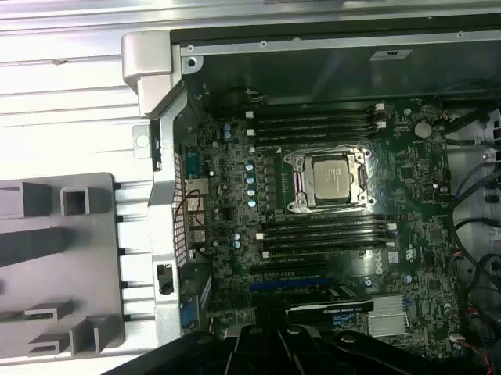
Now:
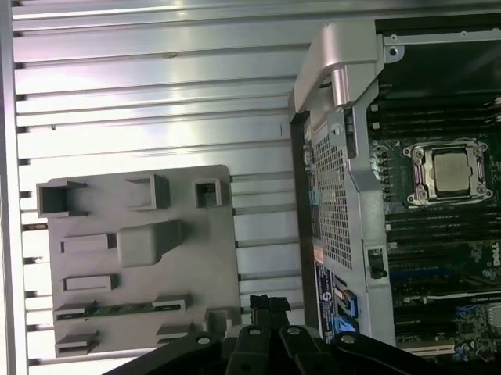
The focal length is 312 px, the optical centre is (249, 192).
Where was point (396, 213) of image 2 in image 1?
[276, 221]
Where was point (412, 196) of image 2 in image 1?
[292, 204]
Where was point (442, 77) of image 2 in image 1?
[302, 84]
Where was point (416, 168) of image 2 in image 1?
[295, 175]
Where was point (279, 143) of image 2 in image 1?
hidden
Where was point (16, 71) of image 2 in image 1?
out of view
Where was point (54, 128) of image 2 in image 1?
out of view
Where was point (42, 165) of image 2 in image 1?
out of view
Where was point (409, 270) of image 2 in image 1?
[289, 279]
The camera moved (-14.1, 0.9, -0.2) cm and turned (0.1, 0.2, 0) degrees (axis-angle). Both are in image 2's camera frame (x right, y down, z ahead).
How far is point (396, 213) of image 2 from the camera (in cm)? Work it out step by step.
In image 1: (276, 221)
Lens distortion: small
Without the rotation = (276, 221) rotated by (-0.1, -0.2, 0) degrees = (275, 222)
Disparity in x = 275 − 396 = -121 px
Pixels from centre = 275 − 249 = 26 px
Depth = (focal length × move right − pixels from centre × move ahead) ÷ disparity = (312 × (-14.1) − 26 × (-0.2)) ÷ (-121) = (-4399.2 − (-5.2)) ÷ (-121) = -4394 ÷ (-121) = 36.3 cm
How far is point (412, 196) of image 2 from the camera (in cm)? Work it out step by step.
In image 1: (292, 204)
Lens distortion: small
Without the rotation = (292, 204) rotated by (-0.1, -0.2, 0) degrees = (291, 205)
Disparity in x = 291 − 412 = -121 px
Pixels from centre = 291 − 249 = 42 px
Depth = (focal length × move right − pixels from centre × move ahead) ÷ disparity = (312 × (-14.1) − 42 × (-0.2)) ÷ (-121) = (-4399.2 − (-8.4)) ÷ (-121) = -4390.8 ÷ (-121) = 36.3 cm
